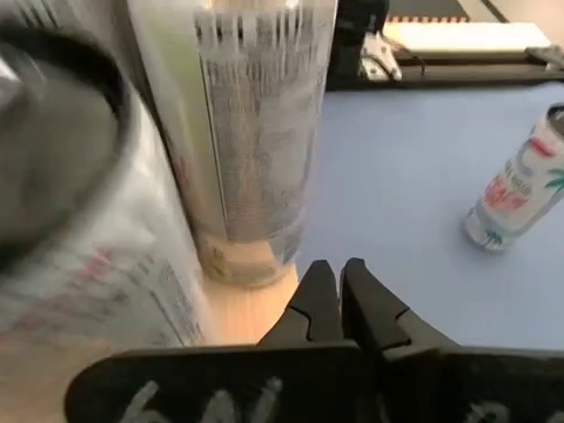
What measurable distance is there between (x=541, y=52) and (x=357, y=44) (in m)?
0.335

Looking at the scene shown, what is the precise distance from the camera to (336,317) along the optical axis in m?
0.071

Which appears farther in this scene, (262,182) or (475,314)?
(475,314)

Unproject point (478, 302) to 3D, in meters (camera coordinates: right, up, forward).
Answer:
(0.204, -0.094, 0.382)

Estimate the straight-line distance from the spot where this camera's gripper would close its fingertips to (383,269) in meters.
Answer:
0.310

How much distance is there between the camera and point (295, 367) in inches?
1.42

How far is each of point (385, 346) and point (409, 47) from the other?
2.166ft

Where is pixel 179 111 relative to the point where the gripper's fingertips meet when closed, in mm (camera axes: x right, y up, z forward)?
(-46, 48, 4)

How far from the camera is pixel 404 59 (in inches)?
23.36

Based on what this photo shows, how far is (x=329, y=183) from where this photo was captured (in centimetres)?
46.4

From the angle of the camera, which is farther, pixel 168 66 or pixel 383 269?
pixel 383 269

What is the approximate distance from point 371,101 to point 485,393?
558mm

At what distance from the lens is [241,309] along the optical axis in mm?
192

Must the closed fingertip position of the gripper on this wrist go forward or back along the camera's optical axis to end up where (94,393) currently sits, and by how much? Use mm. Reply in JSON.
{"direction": "back", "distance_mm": 71}

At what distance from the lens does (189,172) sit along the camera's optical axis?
0.451ft

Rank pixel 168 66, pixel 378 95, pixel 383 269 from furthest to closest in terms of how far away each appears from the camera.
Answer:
1. pixel 378 95
2. pixel 383 269
3. pixel 168 66

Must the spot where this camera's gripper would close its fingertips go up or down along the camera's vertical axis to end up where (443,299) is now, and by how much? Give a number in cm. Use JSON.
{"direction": "down", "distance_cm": 7.1}

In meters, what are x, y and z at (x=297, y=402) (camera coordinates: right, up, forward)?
(0.002, -0.019, 0.037)

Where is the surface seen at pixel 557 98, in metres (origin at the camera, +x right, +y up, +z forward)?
(0.437, 0.180, 0.577)

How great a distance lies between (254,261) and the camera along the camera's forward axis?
0.580 ft

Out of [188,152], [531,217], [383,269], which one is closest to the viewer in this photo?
[188,152]

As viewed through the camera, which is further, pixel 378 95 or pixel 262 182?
pixel 378 95

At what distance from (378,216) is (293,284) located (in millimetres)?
262

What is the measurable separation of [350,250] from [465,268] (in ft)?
0.417

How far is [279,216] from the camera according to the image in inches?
6.12

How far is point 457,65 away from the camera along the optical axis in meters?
0.599

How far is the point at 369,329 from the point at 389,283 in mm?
341
